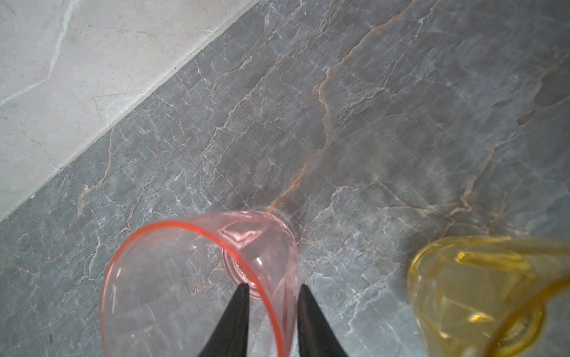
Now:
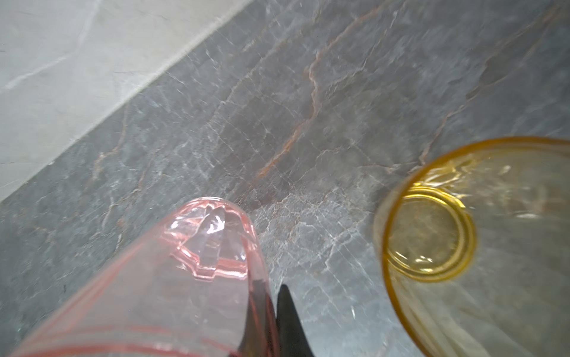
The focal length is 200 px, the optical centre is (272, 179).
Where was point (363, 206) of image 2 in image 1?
[393, 256]
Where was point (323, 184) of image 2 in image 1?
[341, 227]
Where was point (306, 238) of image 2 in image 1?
[323, 292]
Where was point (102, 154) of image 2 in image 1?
[87, 187]
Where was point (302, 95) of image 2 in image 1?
[311, 120]
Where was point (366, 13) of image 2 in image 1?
[385, 21]
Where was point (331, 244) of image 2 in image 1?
[355, 302]
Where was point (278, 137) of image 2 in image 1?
[285, 170]
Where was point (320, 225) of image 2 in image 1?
[340, 278]
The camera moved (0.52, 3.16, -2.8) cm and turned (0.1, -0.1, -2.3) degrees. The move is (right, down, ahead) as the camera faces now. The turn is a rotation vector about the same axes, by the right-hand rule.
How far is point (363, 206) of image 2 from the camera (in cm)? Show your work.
In image 1: (393, 256)
Lens distortion: small
Corrected for the turn = (393, 256) rotated by (-0.1, 0.1, 2.3) degrees = (390, 261)
Shift in y = 261 − 206 = 55 px
Pixels from centre = 261 − 179 = 82 px
Depth = (focal length × move down − pixels from centre × move ahead) / shift = (200 × 3.16 − 82 × (-2.8)) / 55 = (632 − (-229.6)) / 55 = 861.6 / 55 = 15.7 cm
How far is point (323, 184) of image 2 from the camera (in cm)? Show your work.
In image 1: (341, 227)
Lens distortion: small
Corrected for the turn = (341, 227) rotated by (-0.1, 0.1, 2.3) degrees = (339, 230)
Shift in y = 230 − 184 = 46 px
Pixels from centre = 230 − 179 = 51 px
Depth = (focal length × move down − pixels from centre × move ahead) / shift = (200 × 3.16 − 51 × (-2.8)) / 46 = (632 − (-142.8)) / 46 = 774.8 / 46 = 16.8 cm
